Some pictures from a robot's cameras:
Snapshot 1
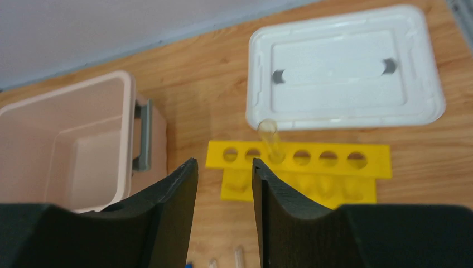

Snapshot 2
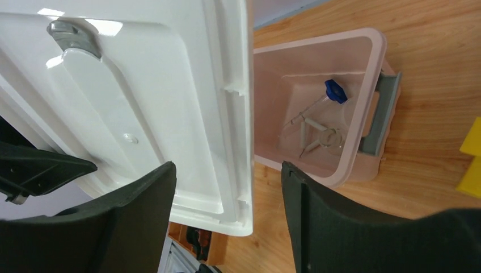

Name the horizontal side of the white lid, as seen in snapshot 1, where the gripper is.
left
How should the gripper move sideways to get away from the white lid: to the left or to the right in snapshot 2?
right
